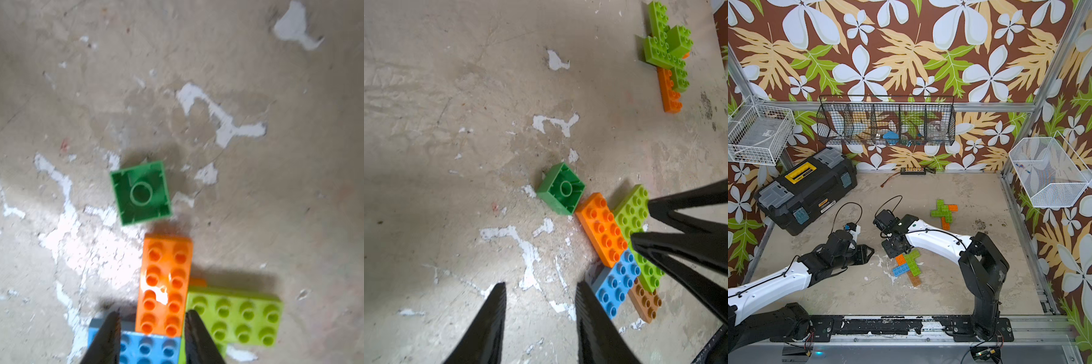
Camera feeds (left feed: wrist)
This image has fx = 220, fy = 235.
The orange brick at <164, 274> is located 5.0cm from the end effector's fingertips.
